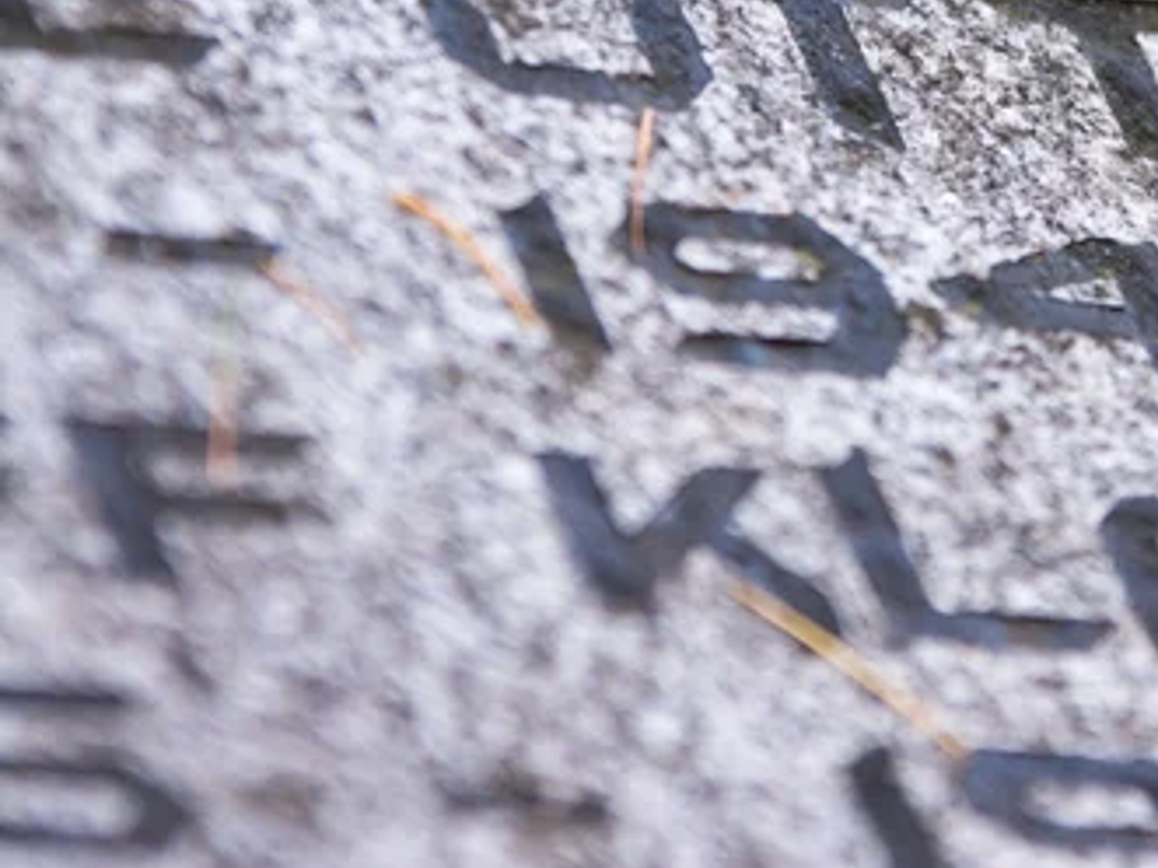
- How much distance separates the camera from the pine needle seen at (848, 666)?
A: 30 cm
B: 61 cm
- A
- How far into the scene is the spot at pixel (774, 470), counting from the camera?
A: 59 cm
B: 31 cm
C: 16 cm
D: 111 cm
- B
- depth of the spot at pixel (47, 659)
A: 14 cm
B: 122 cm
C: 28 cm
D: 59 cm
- C
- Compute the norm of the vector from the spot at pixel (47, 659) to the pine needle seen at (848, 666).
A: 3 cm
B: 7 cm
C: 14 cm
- B
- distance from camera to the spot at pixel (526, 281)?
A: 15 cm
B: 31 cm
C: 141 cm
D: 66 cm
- B
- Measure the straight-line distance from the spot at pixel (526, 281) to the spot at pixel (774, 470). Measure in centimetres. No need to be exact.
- 3 cm
